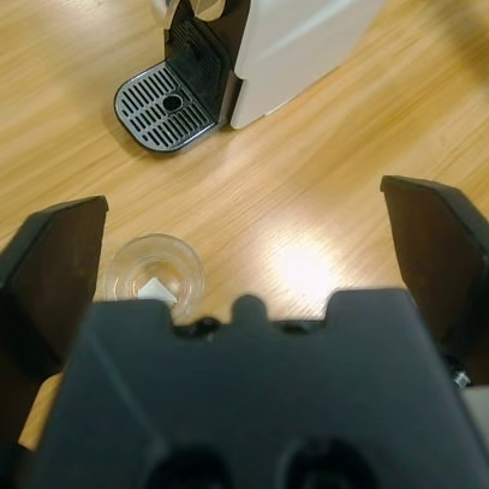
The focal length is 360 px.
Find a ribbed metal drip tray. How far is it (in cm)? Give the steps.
Location: (156, 107)
Opposite edges: (131, 79), (188, 143)
Apparent size = √((188 − 131)² + (143 − 79)²) = 86 px
Real size ≈ 8.2 cm
Distance = focal length × real size ÷ apparent size = 360 × 8.2 ÷ 86 = 34.3 cm
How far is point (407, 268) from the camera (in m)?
0.109
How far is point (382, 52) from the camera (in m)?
0.449
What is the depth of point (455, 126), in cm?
44.5
